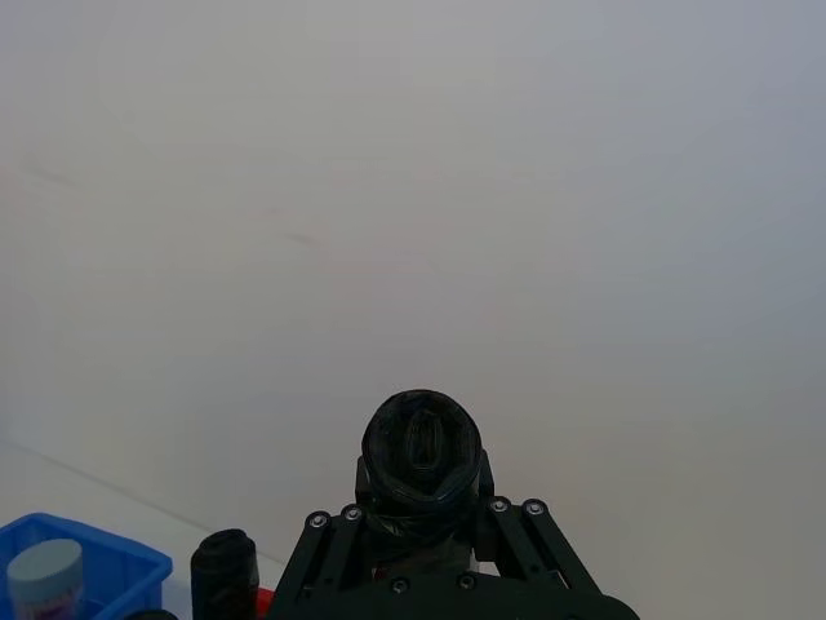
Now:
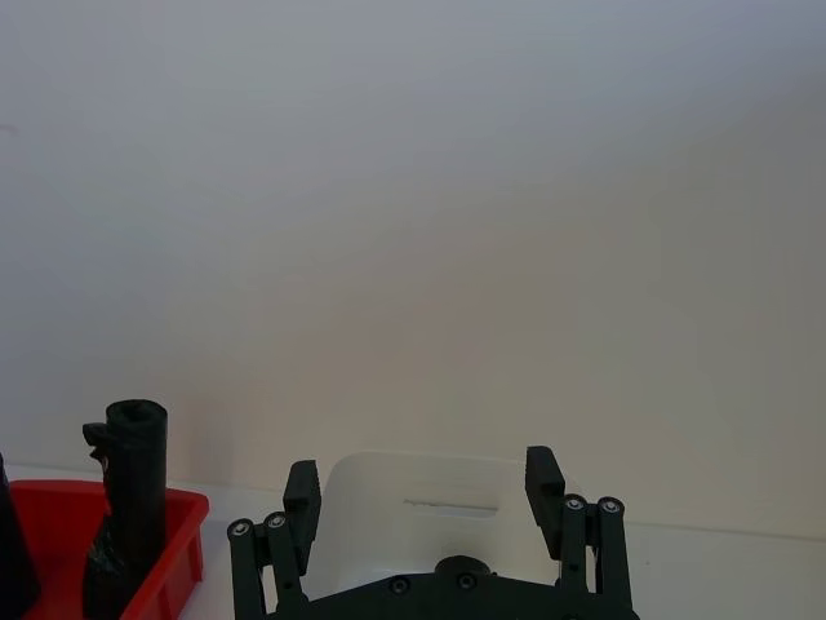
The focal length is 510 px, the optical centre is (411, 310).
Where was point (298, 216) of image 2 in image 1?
[591, 351]
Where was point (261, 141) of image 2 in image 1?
[559, 265]
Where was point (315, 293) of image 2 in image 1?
[598, 443]
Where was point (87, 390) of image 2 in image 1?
[326, 495]
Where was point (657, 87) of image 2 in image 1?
out of view
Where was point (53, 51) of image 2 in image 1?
[363, 171]
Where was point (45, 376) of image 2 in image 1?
[293, 472]
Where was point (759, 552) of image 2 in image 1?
out of view
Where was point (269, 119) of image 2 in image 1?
[573, 242]
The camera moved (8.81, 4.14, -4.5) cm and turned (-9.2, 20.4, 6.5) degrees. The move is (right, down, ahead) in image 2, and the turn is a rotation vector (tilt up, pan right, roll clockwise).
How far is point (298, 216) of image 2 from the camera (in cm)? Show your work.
Same point in image 1: (591, 351)
Lens distortion: small
Corrected for the turn = (591, 351) rotated by (9.2, -20.4, -6.5) degrees = (401, 259)
Parallax in x = 401 - 298 = 103 px
Pixels from centre = 401 - 411 = -10 px
Depth = (focal length * move right - pixels from centre * move ahead) / parallax = (510 * 8.81 - (-10) * (-4.5)) / 103 = (4493.1 - 45) / 103 = 4448.1 / 103 = 43.2 cm
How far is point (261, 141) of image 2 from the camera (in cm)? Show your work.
Same point in image 1: (559, 265)
Lens distortion: small
Corrected for the turn = (559, 265) rotated by (9.2, -20.4, -6.5) degrees = (364, 177)
Parallax in x = 364 - 261 = 103 px
Pixels from centre = 364 - 411 = -47 px
Depth = (focal length * move right - pixels from centre * move ahead) / parallax = (510 * 8.81 - (-47) * (-4.5)) / 103 = (4493.1 - 211.5) / 103 = 4281.6 / 103 = 41.6 cm
